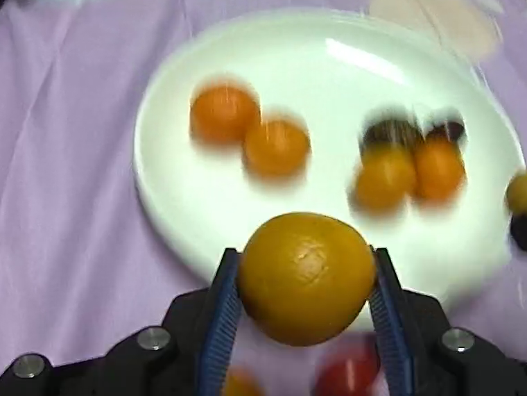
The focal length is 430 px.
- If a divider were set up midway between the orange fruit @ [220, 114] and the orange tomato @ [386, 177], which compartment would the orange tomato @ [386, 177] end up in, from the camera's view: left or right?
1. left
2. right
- 2.
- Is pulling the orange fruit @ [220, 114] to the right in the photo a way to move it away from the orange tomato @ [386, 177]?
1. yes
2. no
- 2.
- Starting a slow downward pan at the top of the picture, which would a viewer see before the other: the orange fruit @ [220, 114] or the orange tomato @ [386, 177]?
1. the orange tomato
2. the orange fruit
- 2.
